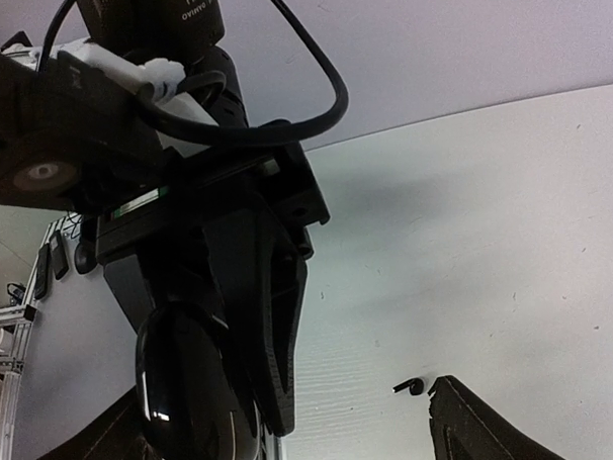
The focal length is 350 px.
- How far from the camera would you say point (90, 268) is (inches)? Leave out the unit.
= 22.0
- What's the range from the camera to point (84, 316) (inches)? Leave out the unit.
= 20.0
- In terms of distance from the camera, by what margin does point (346, 47) exceed point (125, 246) (inches)? Leave out the unit.
= 12.2
- How distant is point (41, 422) from point (90, 268) (inches)? Leave out the unit.
= 11.8
- Along the viewing direction, how far away is point (41, 422) (inches)? Leave out the unit.
= 16.0
- Find the depth of point (124, 406). (in inches) Leave out the unit.
= 2.9
- Estimate, in the real 3D scene, the distance from point (346, 47) to point (84, 316). (in inches) Leave out the unit.
= 23.6
